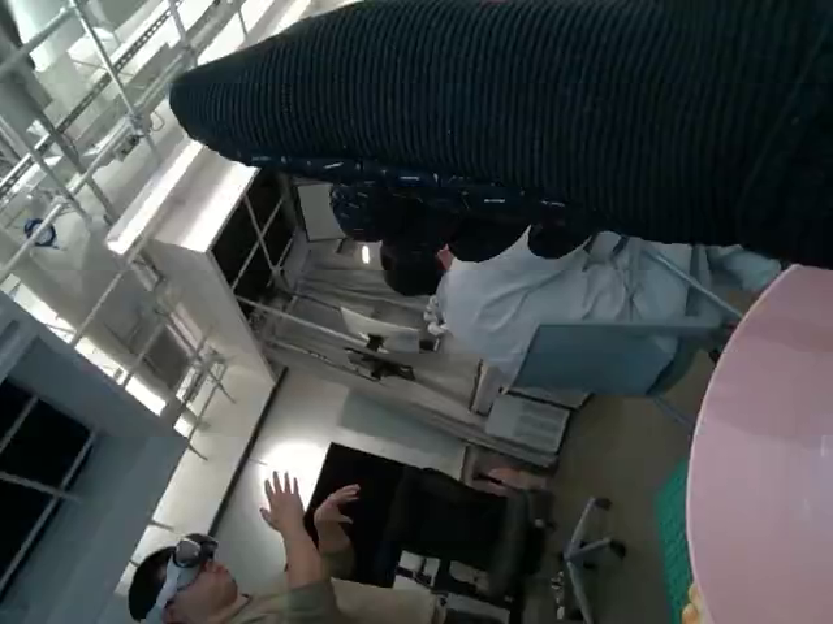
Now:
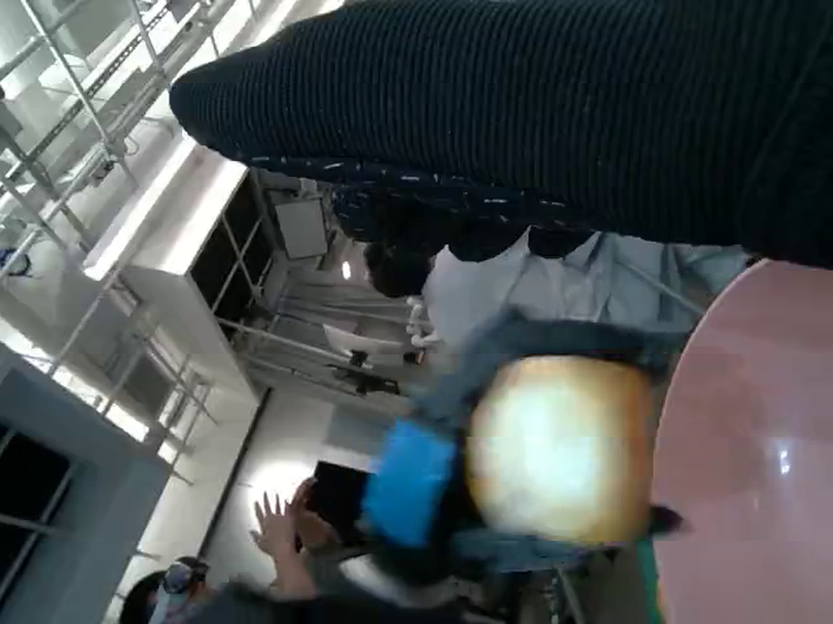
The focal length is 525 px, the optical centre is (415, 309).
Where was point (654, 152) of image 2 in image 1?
on the gripper
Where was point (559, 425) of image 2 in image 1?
moved
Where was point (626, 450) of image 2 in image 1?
moved
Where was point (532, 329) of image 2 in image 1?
moved
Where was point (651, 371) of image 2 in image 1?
moved
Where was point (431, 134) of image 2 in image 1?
moved
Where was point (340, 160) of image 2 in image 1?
on the gripper
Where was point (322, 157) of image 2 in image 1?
on the gripper
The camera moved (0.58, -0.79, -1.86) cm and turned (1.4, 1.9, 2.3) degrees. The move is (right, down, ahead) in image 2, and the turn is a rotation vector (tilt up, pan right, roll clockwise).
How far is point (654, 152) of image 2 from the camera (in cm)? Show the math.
Match in image 1: it moves with the camera, so can't triangulate
Depth ≈ 8.5 cm
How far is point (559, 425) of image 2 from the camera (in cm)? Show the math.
Match in image 1: it moved, so can't triangulate
Depth ≈ 14.0 cm
